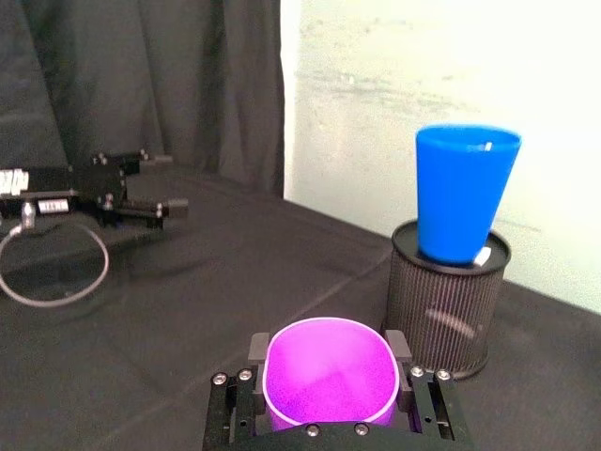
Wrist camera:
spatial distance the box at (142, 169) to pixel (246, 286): Box not found
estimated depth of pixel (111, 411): 25.2 centimeters
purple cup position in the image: (329, 372)
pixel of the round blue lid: Not visible
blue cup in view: Yep
